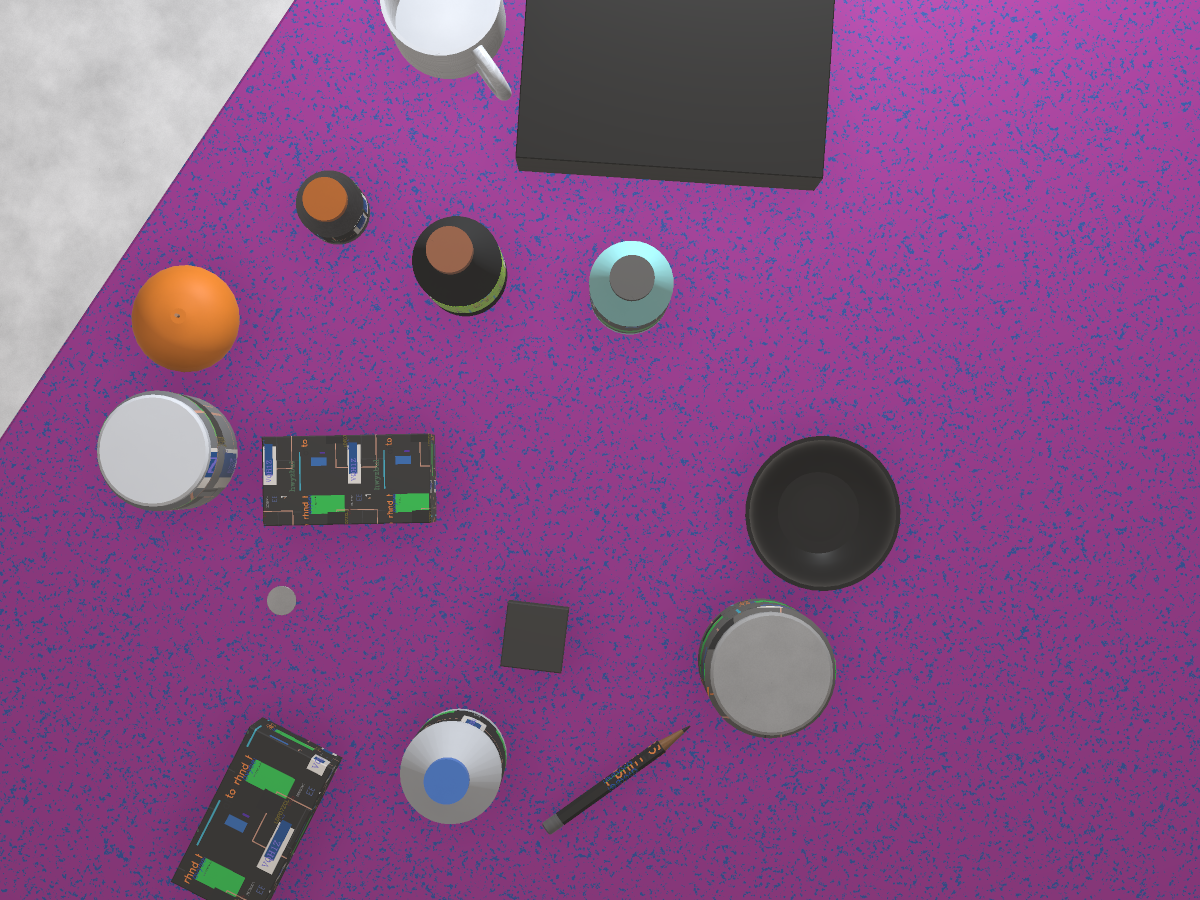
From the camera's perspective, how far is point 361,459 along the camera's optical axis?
2010 millimetres

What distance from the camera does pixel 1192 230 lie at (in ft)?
6.829

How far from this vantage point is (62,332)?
9.125 feet

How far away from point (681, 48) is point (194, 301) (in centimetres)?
38.3

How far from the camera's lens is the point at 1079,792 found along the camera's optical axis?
6.815 ft

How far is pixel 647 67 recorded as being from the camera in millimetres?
1997

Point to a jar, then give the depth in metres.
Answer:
(766, 668), 1.926 metres

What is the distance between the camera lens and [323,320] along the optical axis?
81.94 inches

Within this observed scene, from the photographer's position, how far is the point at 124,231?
2782mm

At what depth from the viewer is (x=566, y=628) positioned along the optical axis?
204.6cm

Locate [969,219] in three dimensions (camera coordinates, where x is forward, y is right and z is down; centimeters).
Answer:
(208.2, 26.7, -16.7)

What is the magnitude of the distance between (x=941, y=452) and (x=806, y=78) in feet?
0.957

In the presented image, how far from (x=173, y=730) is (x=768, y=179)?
583mm

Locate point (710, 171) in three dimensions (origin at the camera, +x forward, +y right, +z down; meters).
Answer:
(2.000, 0.077, -0.194)

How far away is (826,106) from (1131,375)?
0.999ft
